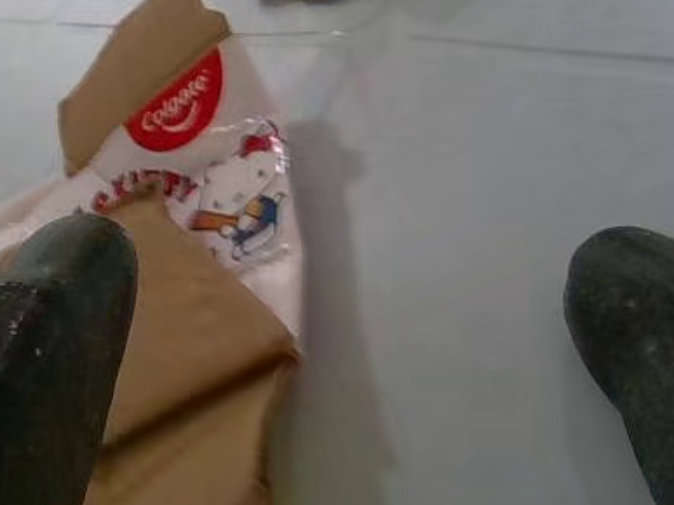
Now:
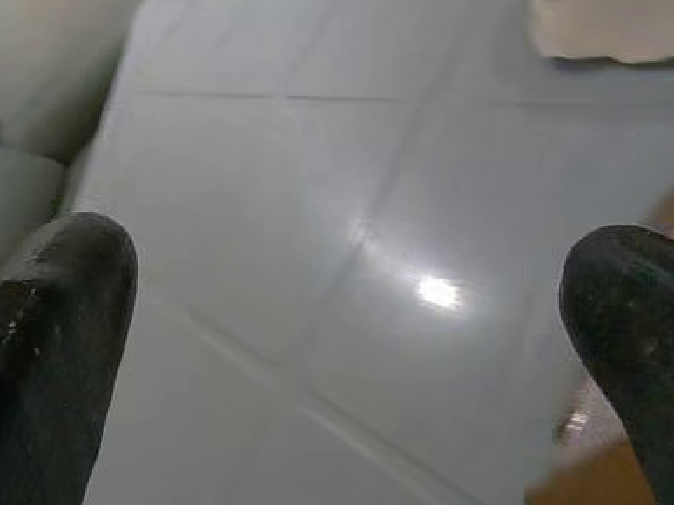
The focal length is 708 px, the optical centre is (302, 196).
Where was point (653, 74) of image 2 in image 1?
[317, 8]
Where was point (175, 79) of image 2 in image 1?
out of view
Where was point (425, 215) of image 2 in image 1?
hidden
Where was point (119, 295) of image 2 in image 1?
on the gripper
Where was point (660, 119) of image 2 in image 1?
[306, 45]
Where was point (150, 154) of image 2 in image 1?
out of view
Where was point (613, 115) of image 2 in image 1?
[278, 42]
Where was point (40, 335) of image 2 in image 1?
on the gripper
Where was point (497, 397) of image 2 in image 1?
hidden
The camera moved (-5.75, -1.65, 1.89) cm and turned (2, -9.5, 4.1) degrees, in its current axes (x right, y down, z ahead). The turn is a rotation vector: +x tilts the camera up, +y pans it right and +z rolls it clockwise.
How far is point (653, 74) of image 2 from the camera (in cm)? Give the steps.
In image 1: (317, 8)
Lens distortion: small
With the camera's turn undone = (317, 8) rotated by (-2, 9.5, -4.1) degrees = (422, 27)
Disparity in x = 422 - 653 = -231 px
Pixels from centre = 422 - 302 = 120 px
Depth = (focal length · move right - pixels from centre · move ahead) / disparity = (708 · (-5.75) - 120 · 1.89) / (-231) = (-4071 - 226.8) / (-231) = -4297.8 / (-231) = 18.6 cm
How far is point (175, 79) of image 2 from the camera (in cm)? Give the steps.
In image 1: out of view, so can't triangulate
Estimated depth ≈ 48.9 cm
